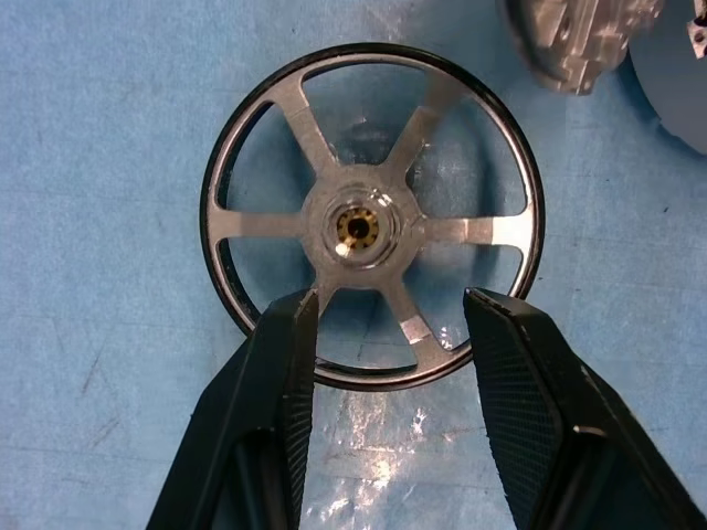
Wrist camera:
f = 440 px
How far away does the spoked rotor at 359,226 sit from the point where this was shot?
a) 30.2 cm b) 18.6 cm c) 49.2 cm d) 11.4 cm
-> d) 11.4 cm
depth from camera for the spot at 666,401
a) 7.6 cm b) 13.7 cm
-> b) 13.7 cm
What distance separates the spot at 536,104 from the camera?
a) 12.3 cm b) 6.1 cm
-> a) 12.3 cm
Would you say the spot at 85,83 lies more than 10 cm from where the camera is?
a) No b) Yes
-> b) Yes
